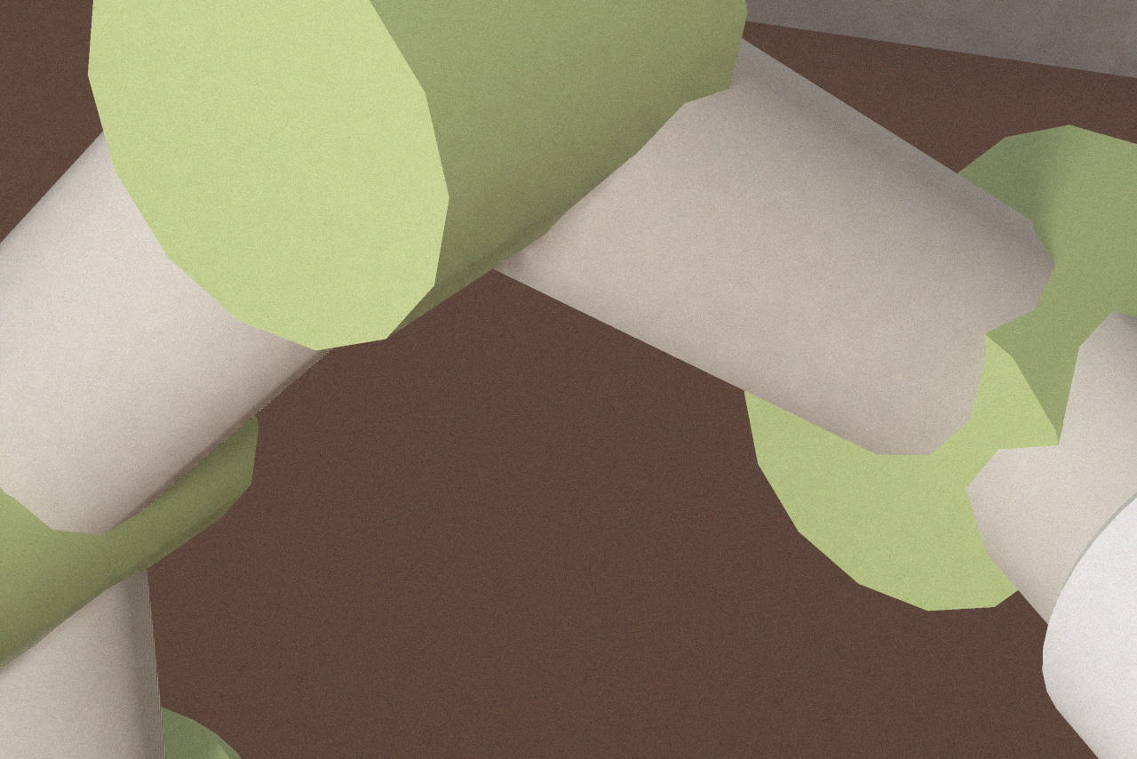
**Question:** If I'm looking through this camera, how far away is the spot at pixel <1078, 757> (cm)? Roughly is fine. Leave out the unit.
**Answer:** 199

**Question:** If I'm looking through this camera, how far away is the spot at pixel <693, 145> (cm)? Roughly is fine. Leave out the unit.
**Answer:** 49

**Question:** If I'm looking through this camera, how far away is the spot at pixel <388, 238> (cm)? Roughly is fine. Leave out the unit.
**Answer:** 44

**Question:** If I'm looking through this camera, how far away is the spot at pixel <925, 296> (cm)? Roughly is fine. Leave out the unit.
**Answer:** 54

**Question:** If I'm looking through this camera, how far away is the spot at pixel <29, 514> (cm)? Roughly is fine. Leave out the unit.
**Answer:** 56

